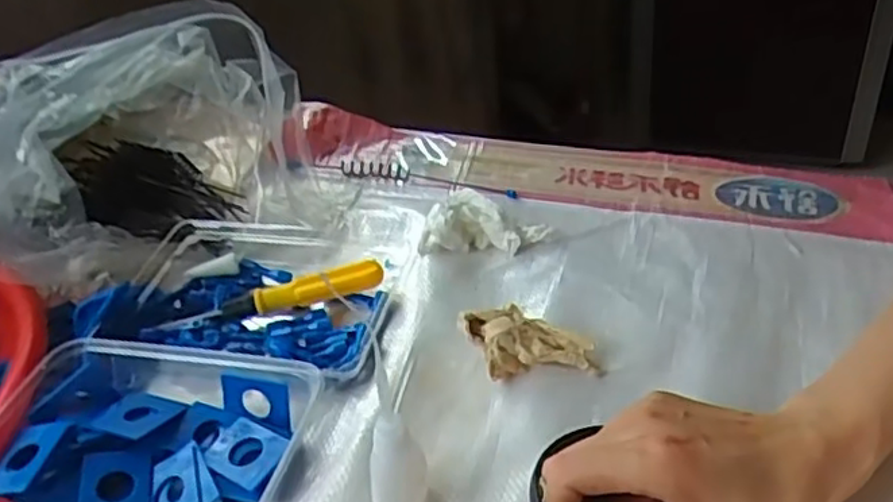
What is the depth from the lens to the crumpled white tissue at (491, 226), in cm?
53.7
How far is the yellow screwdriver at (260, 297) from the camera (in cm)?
49.0
